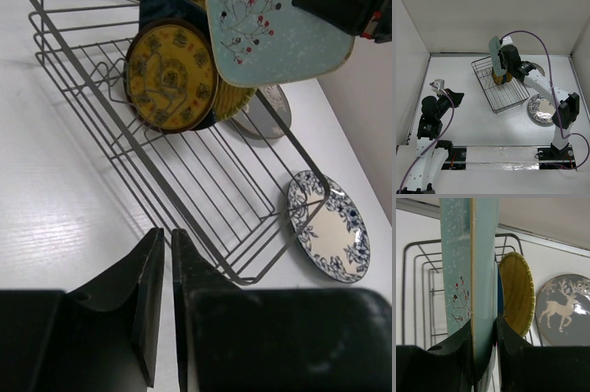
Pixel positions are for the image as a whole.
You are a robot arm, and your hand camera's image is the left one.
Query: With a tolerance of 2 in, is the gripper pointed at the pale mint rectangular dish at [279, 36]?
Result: No.
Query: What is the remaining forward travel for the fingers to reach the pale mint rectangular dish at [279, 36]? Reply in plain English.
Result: Along the tool axis, the pale mint rectangular dish at [279, 36] sits beyond the tool tip by 0.24 m.
